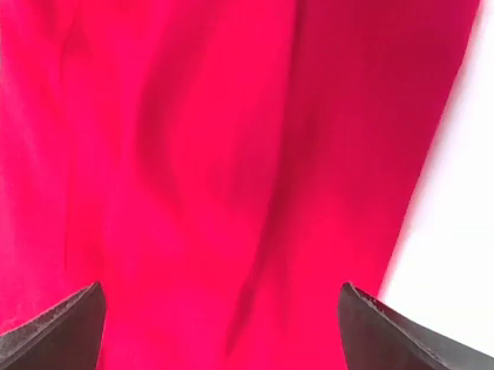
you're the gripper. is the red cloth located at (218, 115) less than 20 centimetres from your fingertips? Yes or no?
yes
